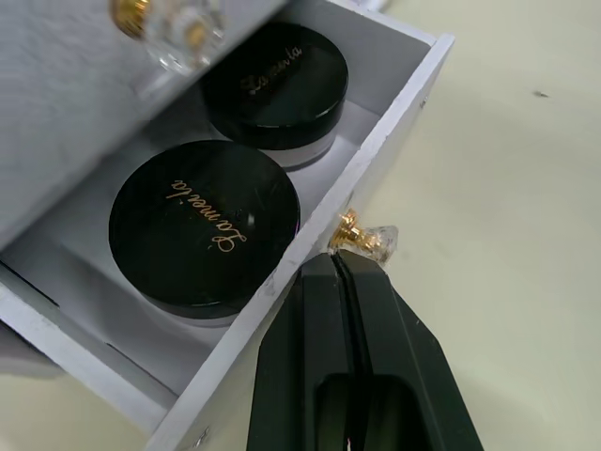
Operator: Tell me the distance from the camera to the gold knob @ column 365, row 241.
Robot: 12.4 cm
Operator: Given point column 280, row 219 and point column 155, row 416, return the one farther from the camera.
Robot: point column 280, row 219
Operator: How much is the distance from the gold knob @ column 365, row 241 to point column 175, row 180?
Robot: 6.3 cm
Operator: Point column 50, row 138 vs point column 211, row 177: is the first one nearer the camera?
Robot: yes
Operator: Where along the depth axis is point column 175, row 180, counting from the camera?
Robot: 10.8 cm
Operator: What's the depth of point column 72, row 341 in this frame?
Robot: 8.0 cm
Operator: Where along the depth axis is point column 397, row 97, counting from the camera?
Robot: 11.4 cm
